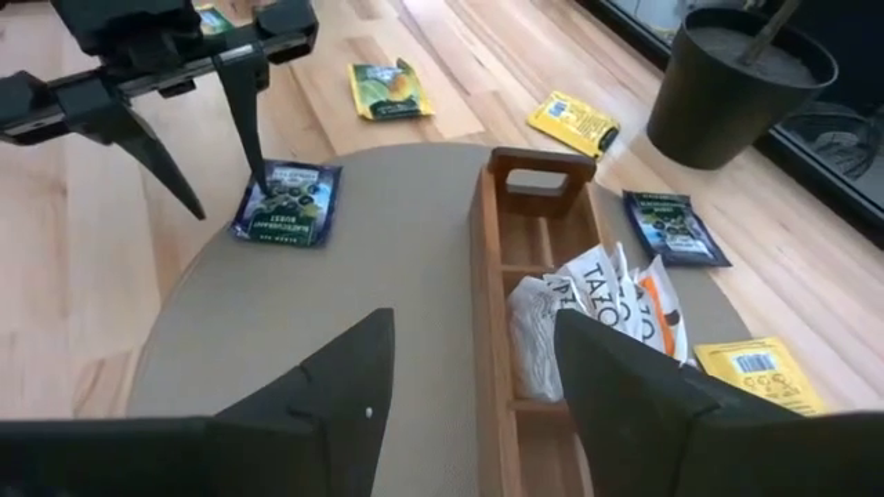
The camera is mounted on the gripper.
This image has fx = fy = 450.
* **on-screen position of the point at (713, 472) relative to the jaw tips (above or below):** below
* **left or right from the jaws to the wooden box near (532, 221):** right
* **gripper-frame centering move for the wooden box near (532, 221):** right: 5.7 cm, down: 4.0 cm
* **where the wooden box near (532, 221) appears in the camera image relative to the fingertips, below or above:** above
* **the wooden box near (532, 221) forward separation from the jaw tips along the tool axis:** 22.0 cm
